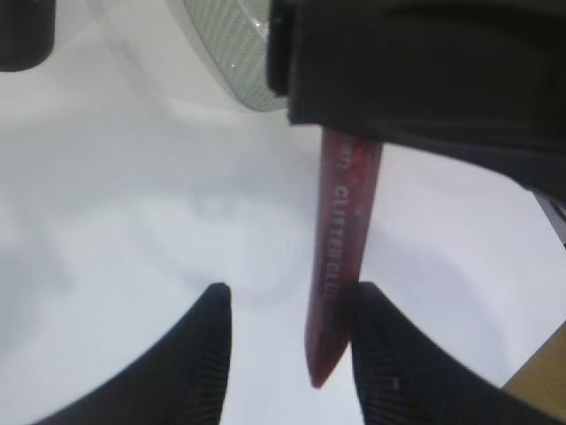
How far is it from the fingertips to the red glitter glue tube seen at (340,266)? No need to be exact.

Roughly 2 cm

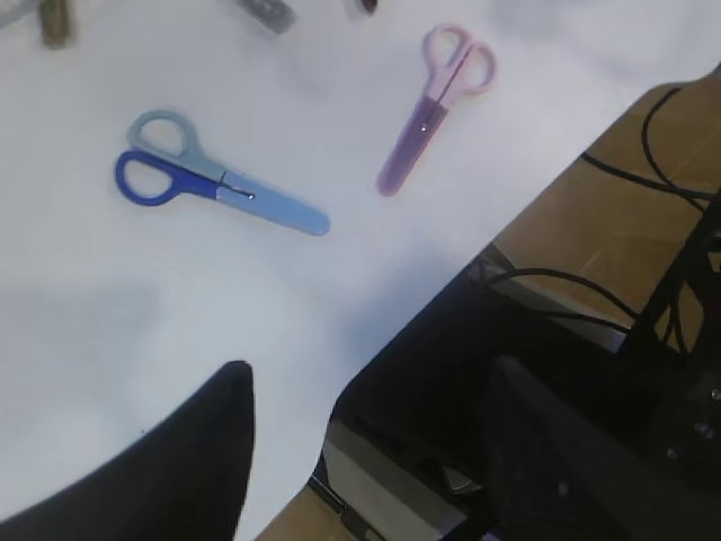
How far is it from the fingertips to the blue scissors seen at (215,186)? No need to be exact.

Roughly 23 cm

